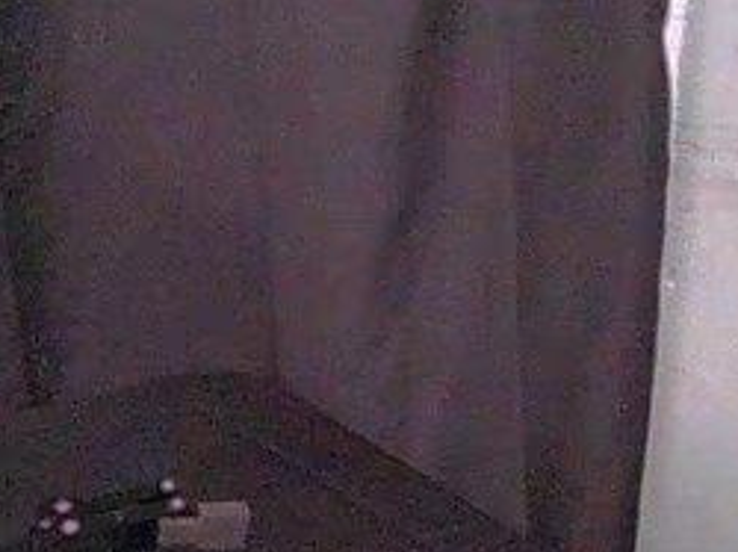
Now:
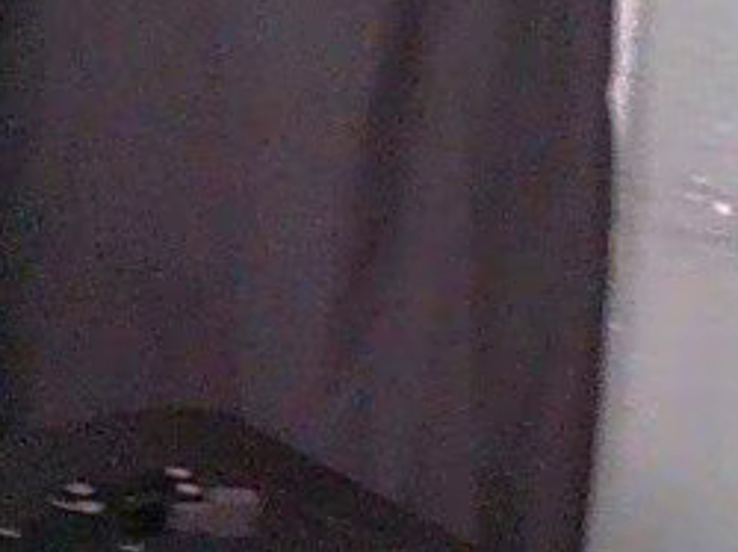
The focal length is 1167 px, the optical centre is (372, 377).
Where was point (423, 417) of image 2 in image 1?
[468, 379]
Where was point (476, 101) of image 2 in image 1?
[519, 52]
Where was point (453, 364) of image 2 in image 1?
[498, 324]
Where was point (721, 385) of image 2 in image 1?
out of view
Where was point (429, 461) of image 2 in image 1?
[475, 423]
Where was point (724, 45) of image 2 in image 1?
out of view
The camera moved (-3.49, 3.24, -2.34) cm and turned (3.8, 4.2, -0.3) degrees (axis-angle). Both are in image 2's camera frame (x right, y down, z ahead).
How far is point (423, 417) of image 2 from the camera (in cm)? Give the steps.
In image 1: (468, 379)
Lens distortion: small
Without the rotation = (468, 379) rotated by (-3.8, -4.2, 0.3) degrees = (382, 457)
Disparity in x = 382 - 423 = -41 px
Pixels from centre = 382 - 372 = 10 px
Depth = (focal length · move right - pixels from centre · move ahead) / disparity = (1167 · (-3.49) - 10 · (-2.34)) / (-41) = (-4072.83 - (-23.4)) / (-41) = -4049.43 / (-41) = 98.8 cm
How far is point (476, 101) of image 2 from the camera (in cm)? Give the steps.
In image 1: (519, 52)
Lens distortion: small
Without the rotation = (519, 52) rotated by (-3.8, -4.2, 0.3) degrees = (433, 136)
Disparity in x = 433 - 476 = -43 px
Pixels from centre = 433 - 372 = 61 px
Depth = (focal length · move right - pixels from centre · move ahead) / disparity = (1167 · (-3.49) - 61 · (-2.34)) / (-43) = (-4072.83 - (-142.74)) / (-43) = -3930.09 / (-43) = 91.4 cm
